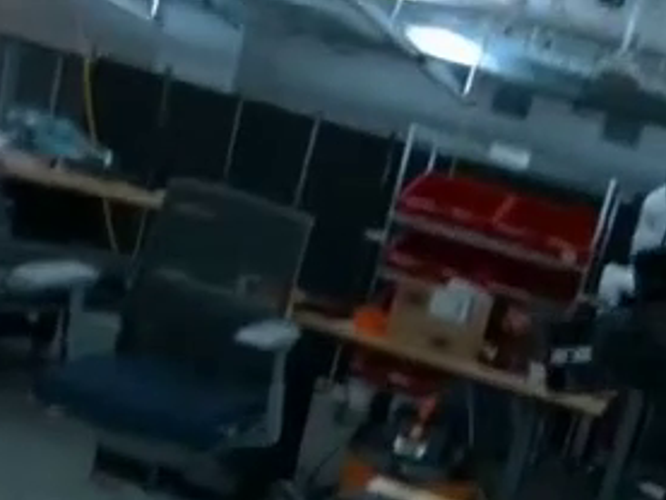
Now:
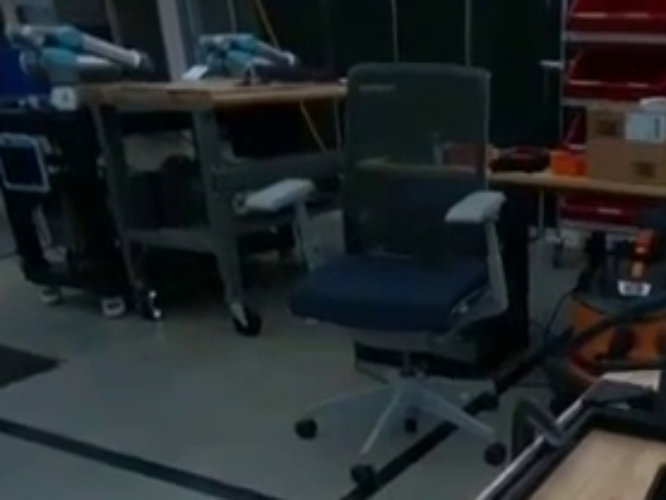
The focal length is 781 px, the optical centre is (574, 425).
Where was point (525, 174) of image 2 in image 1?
[326, 320]
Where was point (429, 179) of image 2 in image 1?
[225, 303]
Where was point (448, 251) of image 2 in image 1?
[227, 376]
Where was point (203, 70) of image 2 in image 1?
[1, 142]
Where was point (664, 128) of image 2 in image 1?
[467, 309]
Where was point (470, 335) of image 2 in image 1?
[229, 466]
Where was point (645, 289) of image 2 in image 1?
[420, 451]
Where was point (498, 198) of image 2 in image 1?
[294, 334]
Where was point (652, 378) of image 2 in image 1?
[407, 497]
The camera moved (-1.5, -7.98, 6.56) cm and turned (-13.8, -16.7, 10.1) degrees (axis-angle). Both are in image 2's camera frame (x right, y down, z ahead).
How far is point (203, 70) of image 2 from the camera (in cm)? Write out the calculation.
In image 1: (1, 142)
Lens distortion: too large to triangulate
Depth ≈ 382.7 cm
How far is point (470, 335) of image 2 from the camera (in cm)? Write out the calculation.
In image 1: (229, 466)
Lens distortion: small
Without the rotation = (229, 466) rotated by (13.8, 16.7, -10.1) degrees = (470, 317)
Parallax in y = 317 - 335 = -18 px
Pixels from centre = 317 - 425 = -108 px
Depth = (focal length · move down - pixels from centre · move ahead) / parallax = (781 · (-7.98) - (-108) · 6.56) / (-18) = (-6232.38 - (-708.48)) / (-18) = -5523.9 / (-18) = 306.9 cm
